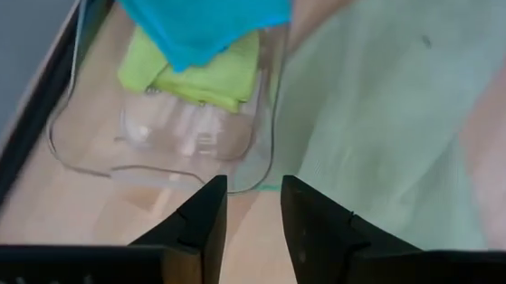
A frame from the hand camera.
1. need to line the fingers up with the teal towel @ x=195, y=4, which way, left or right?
Left.
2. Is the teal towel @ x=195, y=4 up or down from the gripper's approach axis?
Up.
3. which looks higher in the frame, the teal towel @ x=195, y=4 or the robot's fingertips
The teal towel @ x=195, y=4.
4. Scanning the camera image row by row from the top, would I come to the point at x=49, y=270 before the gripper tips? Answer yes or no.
No.
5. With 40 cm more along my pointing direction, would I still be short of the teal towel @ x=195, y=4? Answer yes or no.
No.
